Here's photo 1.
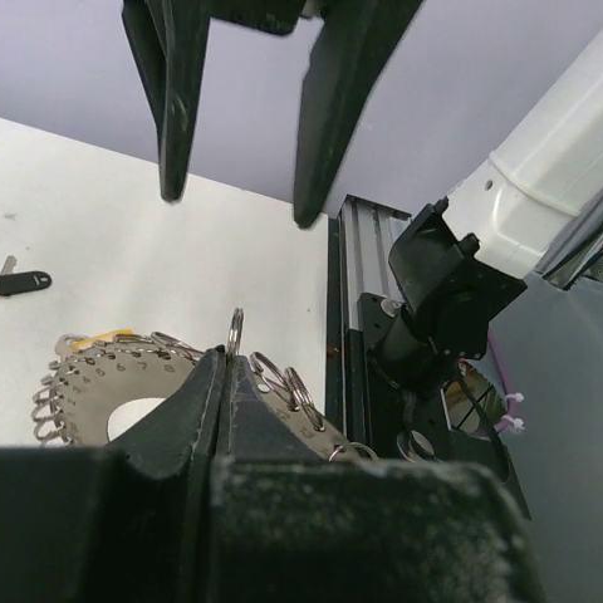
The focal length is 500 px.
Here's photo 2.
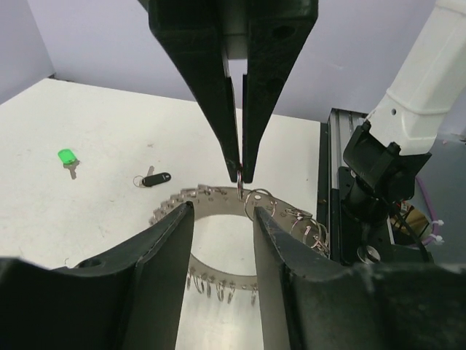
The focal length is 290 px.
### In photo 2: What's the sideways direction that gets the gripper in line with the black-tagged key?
Left

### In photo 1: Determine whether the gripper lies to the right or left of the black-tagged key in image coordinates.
Right

